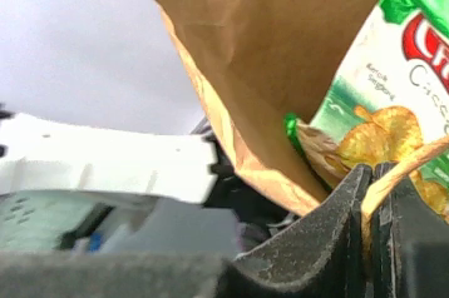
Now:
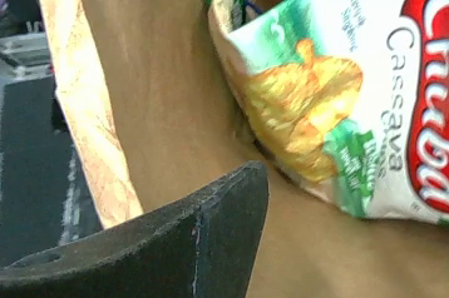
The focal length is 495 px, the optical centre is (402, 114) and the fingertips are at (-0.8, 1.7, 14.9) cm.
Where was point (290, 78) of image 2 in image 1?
[363, 134]
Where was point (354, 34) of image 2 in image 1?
[386, 88]
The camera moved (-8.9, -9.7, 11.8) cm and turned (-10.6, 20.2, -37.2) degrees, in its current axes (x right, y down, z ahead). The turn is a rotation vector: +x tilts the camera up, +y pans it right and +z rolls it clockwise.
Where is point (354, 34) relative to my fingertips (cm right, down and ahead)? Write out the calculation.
In image 1: (386, 88)
Lens distortion: small
Without the rotation = (386, 88) rotated by (10.6, -20.2, 37.2) degrees = (264, -69)
Disparity in y = -69 - 34 = -103 px
Pixels from centre = -69 - 114 = -183 px
Depth = (focal length * move down - pixels from centre * move ahead) / disparity = (495 * (-9.7) - (-183) * 11.8) / (-103) = (-4801.5 - (-2159.4)) / (-103) = -2642.1 / (-103) = 25.7 cm
Right of the camera = (x - centre x) * depth / focal length = (354 - 402) * 25.7 / 495 = -2.5 cm
Down from the camera = (y - centre y) * depth / focal length = (34 - 114) * 25.7 / 495 = -4.2 cm
Offset = (right, down, depth) - fingertips = (-2.5, -4.2, 25.7) - (-0.8, 1.7, 14.9) = (-1.7, -5.9, 10.8) cm
Between the fingers? no
